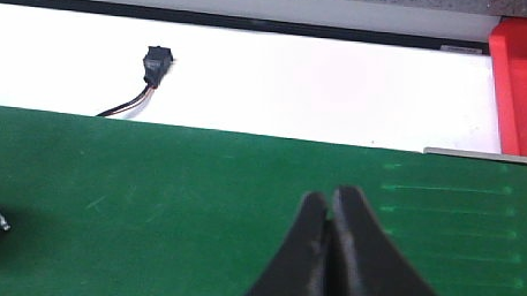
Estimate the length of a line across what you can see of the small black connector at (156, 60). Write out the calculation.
Physical span ~ 3.6 cm
Endpoints: (147, 83), (163, 47)
Span in pixels = sqrt((163 - 147)**2 + (83 - 47)**2) = 39 px
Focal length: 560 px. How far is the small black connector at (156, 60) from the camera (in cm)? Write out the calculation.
Depth = focal length * physical span / span in pixels = 560 * 3.6 / 39 = 51.7 cm
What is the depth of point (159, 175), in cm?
34.5
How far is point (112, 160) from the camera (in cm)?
35.2
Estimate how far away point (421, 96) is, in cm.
48.8
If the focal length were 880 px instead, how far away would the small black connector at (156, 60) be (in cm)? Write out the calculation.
Depth = focal length * physical span / span in pixels = 880 * 3.6 / 39 = 81.2 cm
